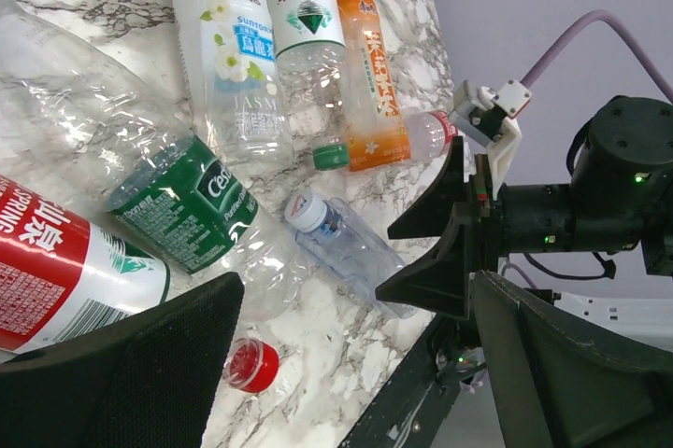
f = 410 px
If you guide a person facing the camera toward the green-labelled bottle at [186, 205] by clock directions, with 12 straight ahead, is it closer to 9 o'clock or 3 o'clock? -> 3 o'clock
Suppose the green-labelled bottle at [186, 205] were carried across to the other side of the gripper. Would the gripper then be to the right of it, as the camera sees it? -> no
Is the loose red cap at [253, 364] in the direction the gripper goes when it moves left in the camera image? -> yes
From the camera's view, does putting your hand on the left side of the red-labelled bottle at [32, 271] and pushing move the red-labelled bottle at [32, 271] toward the loose red cap at [253, 364]? -> yes
